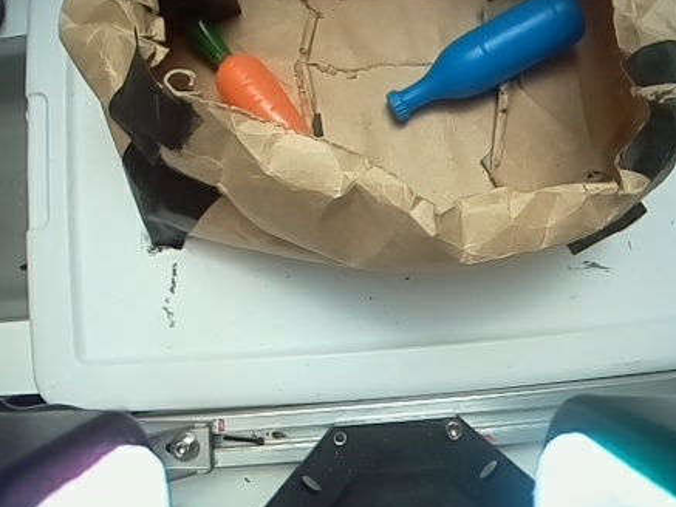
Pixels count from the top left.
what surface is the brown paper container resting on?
It's on a white plastic surface with a raised rim.

Is the spot at [458, 234] nearer to the camera than the spot at [532, 368], or the other way round? Answer in JSON.
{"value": "spot at [458, 234]"}

How far back from the lens is the spot at [204, 265] (cm)? Answer in JSON.
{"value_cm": 28.4}

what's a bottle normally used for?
holding liquids

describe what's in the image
A toy carrot and a blue bottle sit inside a crumpled brown paper container patched with black tape, with part of the gripper visible at the bottom.

Which is nearest the camera out of the point located at [375, 201] and the blue bottle located at [491, 53]? Answer in JSON.
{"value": "point located at [375, 201]"}

